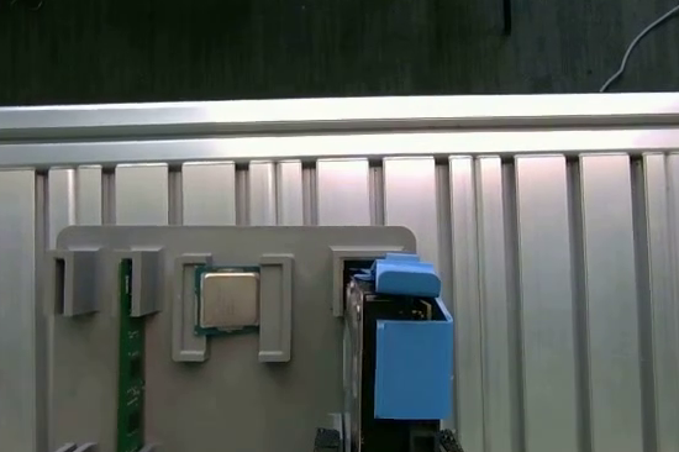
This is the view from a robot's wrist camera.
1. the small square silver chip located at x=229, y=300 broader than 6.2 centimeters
no
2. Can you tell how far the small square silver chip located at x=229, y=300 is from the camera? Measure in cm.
about 26.6 centimeters
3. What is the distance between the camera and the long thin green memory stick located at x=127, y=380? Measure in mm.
about 253 millimeters
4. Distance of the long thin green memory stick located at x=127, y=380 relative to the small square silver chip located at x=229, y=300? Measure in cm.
about 6.5 centimeters
